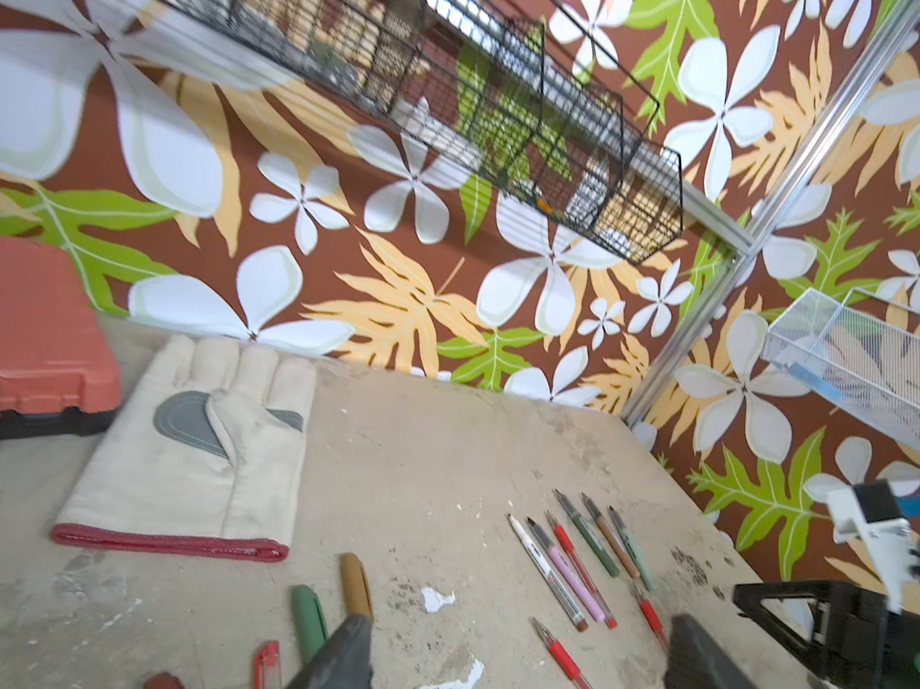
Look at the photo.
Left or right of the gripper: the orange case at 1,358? left
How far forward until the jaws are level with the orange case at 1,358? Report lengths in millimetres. about 191 mm
